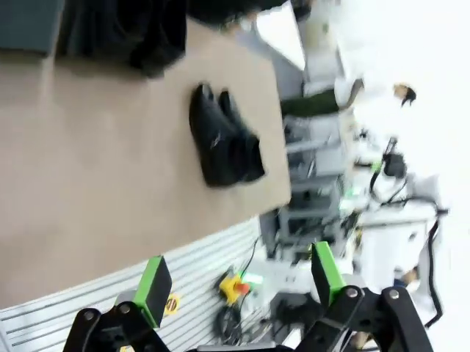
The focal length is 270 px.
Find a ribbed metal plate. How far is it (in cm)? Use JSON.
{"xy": [37, 325], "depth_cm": 38.1}
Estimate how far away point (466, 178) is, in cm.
269.4
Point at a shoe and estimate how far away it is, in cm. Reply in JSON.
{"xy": [228, 103], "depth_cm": 72.0}
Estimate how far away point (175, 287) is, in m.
0.728
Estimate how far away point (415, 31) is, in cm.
291.3
